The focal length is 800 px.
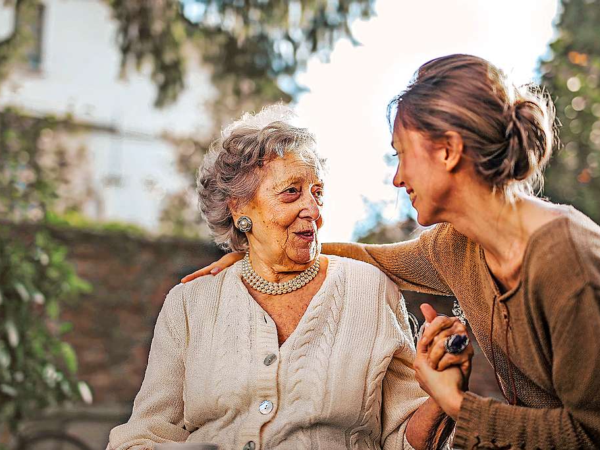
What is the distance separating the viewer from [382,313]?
8.20ft

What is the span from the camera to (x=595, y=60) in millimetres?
5483

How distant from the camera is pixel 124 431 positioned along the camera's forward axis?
2478 millimetres

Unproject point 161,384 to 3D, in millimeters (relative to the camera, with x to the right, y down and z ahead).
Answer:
(-441, 508, 2556)

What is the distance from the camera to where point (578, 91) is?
540 cm

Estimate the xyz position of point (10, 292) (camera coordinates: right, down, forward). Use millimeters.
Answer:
(-1706, 396, 4732)

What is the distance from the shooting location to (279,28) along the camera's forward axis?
586 centimetres

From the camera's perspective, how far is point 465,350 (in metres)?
2.06

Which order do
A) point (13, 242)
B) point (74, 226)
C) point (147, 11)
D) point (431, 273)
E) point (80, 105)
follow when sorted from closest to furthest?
1. point (431, 273)
2. point (13, 242)
3. point (147, 11)
4. point (74, 226)
5. point (80, 105)

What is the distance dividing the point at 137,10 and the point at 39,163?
4.52ft

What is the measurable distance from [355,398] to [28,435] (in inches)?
160

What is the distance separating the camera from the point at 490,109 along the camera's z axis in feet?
6.34

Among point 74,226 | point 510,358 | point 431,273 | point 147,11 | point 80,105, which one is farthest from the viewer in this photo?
point 80,105

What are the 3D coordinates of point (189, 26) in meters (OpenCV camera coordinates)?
(-0.83, -1.49, 6.01)

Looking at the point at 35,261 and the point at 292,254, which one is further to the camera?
the point at 35,261

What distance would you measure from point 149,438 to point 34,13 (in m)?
4.13

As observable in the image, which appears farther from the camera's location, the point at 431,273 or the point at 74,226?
the point at 74,226

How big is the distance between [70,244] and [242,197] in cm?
549

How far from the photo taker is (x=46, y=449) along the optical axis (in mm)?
6103

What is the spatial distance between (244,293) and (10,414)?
9.08 ft

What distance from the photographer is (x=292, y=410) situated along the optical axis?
2.36 metres

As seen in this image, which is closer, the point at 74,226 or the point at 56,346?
the point at 56,346

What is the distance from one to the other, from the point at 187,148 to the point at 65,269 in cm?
415
